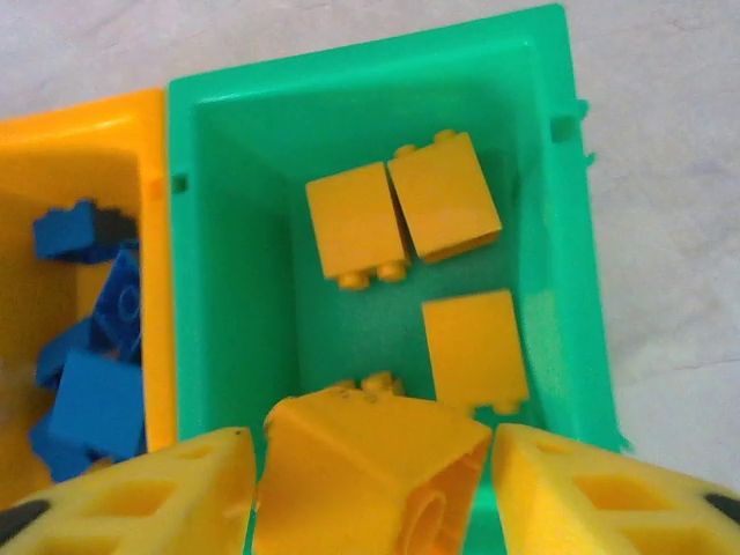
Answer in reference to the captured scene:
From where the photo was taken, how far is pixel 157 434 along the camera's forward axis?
0.449ft

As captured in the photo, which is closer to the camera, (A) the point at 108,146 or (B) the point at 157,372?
(B) the point at 157,372

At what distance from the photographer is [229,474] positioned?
8.2 cm

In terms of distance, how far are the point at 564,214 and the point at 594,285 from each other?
1.9cm

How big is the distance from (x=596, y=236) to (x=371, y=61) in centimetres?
11.7

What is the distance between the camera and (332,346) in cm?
20.4

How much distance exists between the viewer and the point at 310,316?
0.678ft

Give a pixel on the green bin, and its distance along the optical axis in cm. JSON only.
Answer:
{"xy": [347, 58], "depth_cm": 13.1}

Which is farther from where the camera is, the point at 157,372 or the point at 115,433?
the point at 115,433

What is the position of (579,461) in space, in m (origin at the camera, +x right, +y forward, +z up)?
(0.035, 0.072, -0.029)

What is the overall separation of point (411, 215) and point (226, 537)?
0.393ft

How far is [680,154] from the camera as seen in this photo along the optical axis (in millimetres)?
180

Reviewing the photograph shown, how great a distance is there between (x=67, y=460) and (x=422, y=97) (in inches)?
8.12

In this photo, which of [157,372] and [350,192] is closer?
[157,372]

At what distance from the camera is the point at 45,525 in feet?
0.19

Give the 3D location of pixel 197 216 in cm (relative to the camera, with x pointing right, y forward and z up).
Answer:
(-5.1, 13.8, 1.9)

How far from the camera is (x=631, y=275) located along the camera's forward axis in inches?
7.13

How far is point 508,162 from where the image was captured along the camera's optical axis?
0.18 meters
